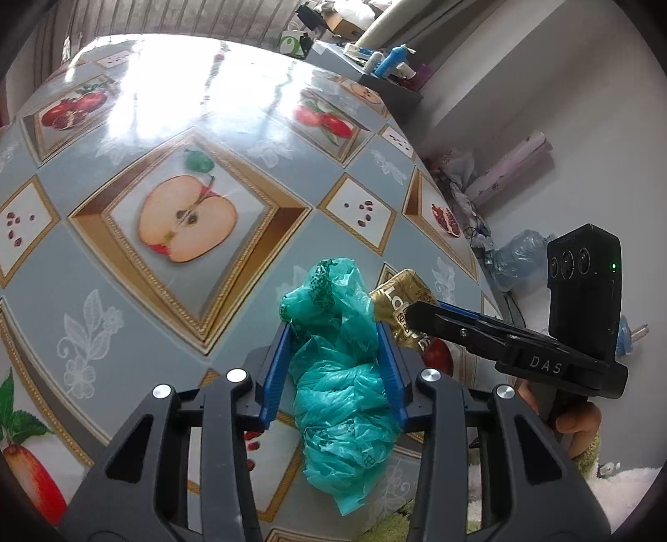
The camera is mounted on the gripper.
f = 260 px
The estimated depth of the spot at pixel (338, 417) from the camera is 9.6 cm.
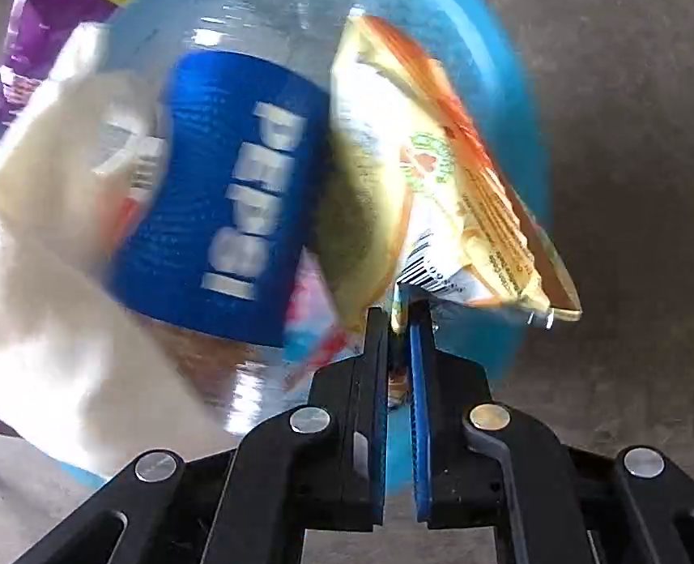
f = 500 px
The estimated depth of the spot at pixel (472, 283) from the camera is 9.5 cm.
